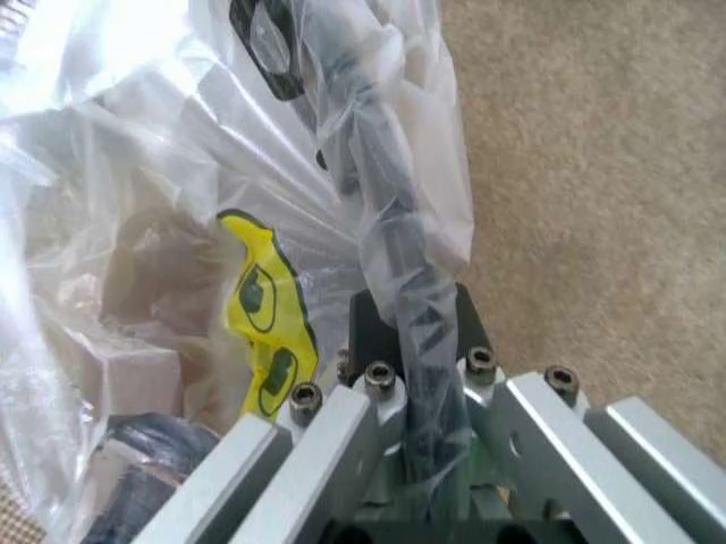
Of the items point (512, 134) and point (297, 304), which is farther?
point (512, 134)

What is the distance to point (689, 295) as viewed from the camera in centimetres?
27.3

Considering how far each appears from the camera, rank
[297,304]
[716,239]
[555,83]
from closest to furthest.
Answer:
[297,304], [716,239], [555,83]

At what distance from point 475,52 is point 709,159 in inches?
7.77

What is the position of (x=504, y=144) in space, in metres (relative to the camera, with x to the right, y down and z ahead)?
(0.130, -0.088, 0.329)

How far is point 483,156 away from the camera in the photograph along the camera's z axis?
1.088 ft

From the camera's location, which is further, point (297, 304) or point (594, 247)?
point (594, 247)

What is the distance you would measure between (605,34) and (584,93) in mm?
45

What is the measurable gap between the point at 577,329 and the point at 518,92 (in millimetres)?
165

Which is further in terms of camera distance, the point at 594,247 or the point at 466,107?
the point at 466,107

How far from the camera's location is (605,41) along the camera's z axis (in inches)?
12.50

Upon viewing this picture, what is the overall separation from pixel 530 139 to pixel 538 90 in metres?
0.037

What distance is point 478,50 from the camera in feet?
1.143

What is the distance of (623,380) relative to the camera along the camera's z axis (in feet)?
0.903

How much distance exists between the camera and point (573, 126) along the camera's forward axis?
315 mm

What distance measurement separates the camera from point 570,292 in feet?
0.967

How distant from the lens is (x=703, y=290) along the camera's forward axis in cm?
27.1

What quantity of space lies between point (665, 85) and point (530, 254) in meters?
0.151

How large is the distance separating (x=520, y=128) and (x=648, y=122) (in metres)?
0.099

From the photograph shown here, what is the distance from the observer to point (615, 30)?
0.316 metres

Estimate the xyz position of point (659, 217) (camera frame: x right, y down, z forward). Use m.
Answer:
(0.237, -0.035, 0.286)

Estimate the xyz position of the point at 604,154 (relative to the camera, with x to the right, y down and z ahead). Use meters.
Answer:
(0.204, -0.076, 0.305)

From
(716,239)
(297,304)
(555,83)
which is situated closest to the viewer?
(297,304)
